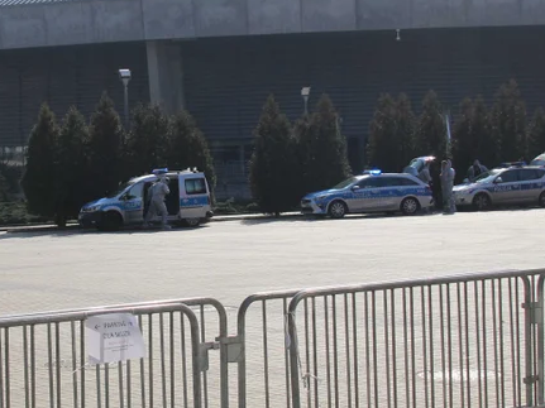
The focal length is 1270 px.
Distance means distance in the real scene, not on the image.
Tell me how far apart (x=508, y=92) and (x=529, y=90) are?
333 inches

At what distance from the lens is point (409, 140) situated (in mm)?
47634

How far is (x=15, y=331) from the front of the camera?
12761 millimetres

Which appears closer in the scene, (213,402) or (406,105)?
(213,402)

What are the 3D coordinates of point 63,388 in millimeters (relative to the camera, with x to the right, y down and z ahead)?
(-1589, 1410, 9596)

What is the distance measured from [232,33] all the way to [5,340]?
47.1 m

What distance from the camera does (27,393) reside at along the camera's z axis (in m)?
6.04

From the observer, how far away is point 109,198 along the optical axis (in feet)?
122

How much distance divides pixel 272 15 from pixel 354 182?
1325cm

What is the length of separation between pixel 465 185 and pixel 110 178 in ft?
39.6

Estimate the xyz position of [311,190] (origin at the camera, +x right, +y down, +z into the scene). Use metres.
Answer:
(1.30, -0.47, 43.05)

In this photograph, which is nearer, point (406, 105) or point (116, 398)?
point (116, 398)

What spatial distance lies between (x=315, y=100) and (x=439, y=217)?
2038cm

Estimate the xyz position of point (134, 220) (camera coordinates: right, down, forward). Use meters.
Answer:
(-4.03, 0.48, 36.97)

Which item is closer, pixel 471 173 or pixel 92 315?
pixel 92 315

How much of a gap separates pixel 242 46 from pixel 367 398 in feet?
166

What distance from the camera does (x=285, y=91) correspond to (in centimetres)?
5754

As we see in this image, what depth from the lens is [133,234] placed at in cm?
3387

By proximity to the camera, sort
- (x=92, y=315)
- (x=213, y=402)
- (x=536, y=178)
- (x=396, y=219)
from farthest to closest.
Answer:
(x=536, y=178)
(x=396, y=219)
(x=213, y=402)
(x=92, y=315)

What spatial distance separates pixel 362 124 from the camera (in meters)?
57.6

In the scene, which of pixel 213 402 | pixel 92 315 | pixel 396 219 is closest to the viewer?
pixel 92 315

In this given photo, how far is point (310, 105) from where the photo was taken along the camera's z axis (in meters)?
57.0

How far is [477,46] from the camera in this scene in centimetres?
5764
